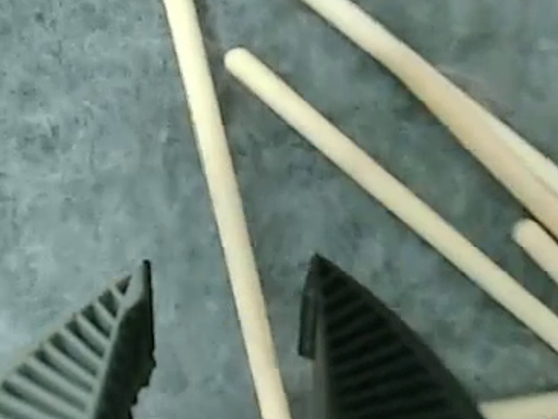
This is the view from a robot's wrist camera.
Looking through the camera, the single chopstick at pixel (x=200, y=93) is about 6 in away.
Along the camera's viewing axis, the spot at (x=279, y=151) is 6 in out.
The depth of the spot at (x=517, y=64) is 6 in.
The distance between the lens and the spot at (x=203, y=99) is 6 in.
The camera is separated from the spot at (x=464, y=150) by 6 in.
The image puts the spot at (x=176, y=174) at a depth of 6 in.
